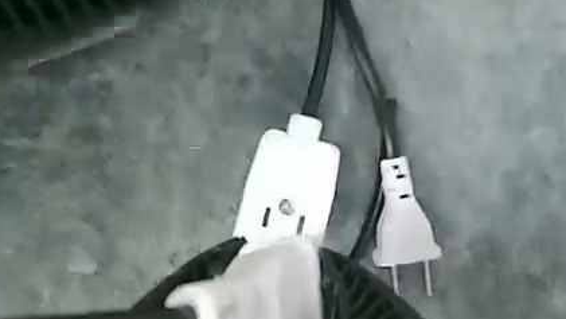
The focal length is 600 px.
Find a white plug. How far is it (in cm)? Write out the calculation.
Position in the image: (288, 194)
Endpoints: (248, 177), (334, 197)
Size in pixels = √((334 - 248)² + (197 - 177)²) = 88 px
Physical size ≈ 3.0 cm
Distance = focal length × physical size / size in pixels = 600 × 3.0 / 88 = 20.5 cm
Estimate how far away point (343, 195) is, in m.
0.226
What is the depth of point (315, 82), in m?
0.220
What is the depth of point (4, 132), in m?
0.206
